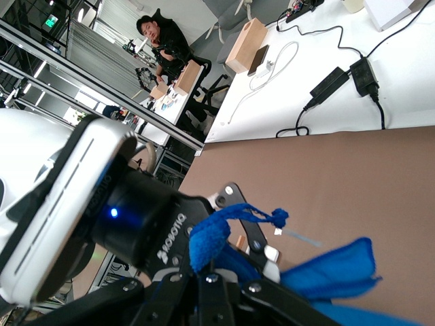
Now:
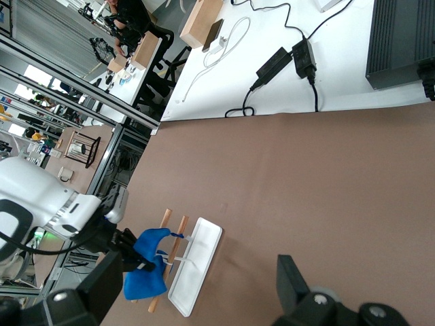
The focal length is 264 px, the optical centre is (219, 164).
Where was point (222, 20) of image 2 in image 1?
[268, 45]
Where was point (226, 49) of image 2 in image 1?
[274, 73]
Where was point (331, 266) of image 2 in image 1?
[421, 298]
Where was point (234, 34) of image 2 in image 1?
[282, 58]
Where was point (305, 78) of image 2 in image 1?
[367, 96]
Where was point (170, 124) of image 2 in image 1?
[215, 145]
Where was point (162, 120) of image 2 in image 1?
[206, 142]
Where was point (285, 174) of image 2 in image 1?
[350, 194]
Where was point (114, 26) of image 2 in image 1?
[160, 56]
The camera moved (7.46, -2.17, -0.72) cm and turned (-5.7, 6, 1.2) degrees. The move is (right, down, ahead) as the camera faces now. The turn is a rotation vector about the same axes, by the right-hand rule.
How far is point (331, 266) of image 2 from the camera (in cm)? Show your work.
In image 1: (421, 298)
Lens distortion: small
With the camera's turn undone = (421, 298) rotated by (5.7, -6, -1.2) degrees = (375, 255)
Parallax in x = 375 − 331 = 44 px
Pixels from centre = 375 − 219 = 156 px
Depth = (focal length × move right − pixels from centre × move ahead) ÷ parallax = (264 × 7.46 − 156 × (-0.72)) ÷ 44 = (1969.44 − (-112.32)) ÷ 44 = 2081.76 ÷ 44 = 47.3 cm
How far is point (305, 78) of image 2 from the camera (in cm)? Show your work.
In image 1: (367, 96)
Lens distortion: small
With the camera's turn undone = (367, 96) rotated by (5.7, -6, -1.2) degrees = (335, 69)
Parallax in x = 335 − 305 = 30 px
Pixels from centre = 335 − 219 = 116 px
Depth = (focal length × move right − pixels from centre × move ahead) ÷ parallax = (264 × 7.46 − 116 × (-0.72)) ÷ 30 = (1969.44 − (-83.52)) ÷ 30 = 2052.96 ÷ 30 = 68.4 cm
